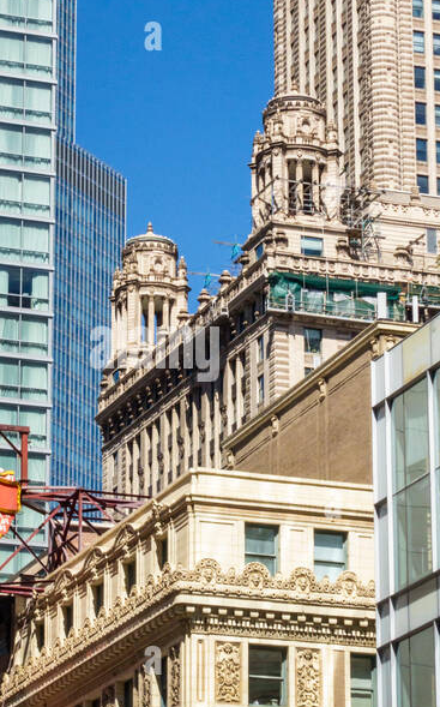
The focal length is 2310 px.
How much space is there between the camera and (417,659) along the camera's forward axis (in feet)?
143

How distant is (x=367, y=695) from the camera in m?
61.8

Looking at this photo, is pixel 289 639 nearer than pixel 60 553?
Yes

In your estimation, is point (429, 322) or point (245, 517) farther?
point (245, 517)

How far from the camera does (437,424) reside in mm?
44366

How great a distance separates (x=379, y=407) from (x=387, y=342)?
17.6m

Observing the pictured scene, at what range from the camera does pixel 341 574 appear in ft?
206

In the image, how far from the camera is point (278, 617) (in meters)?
60.9

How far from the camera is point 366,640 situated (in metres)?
61.8

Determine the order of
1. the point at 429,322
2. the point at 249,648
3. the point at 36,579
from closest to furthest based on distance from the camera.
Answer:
the point at 429,322, the point at 249,648, the point at 36,579

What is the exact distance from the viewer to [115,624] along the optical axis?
63604 millimetres

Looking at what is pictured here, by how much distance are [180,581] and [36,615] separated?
12439mm

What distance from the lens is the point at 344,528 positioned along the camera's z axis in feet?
207

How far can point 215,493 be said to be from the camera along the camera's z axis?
6186cm

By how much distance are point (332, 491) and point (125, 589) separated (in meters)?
6.60

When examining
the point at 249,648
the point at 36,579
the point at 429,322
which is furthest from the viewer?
the point at 36,579

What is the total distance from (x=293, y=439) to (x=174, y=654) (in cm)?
1253

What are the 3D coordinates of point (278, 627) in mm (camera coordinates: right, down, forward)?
(1551, 7216, 60952)

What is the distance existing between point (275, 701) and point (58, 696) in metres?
9.70

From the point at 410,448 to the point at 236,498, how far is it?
1670cm

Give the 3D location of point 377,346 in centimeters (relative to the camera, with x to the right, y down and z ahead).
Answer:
(439, -20, 6486)

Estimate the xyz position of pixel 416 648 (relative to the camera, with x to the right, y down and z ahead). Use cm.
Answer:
(371, 557, 4370)

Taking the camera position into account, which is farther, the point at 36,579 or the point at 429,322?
the point at 36,579
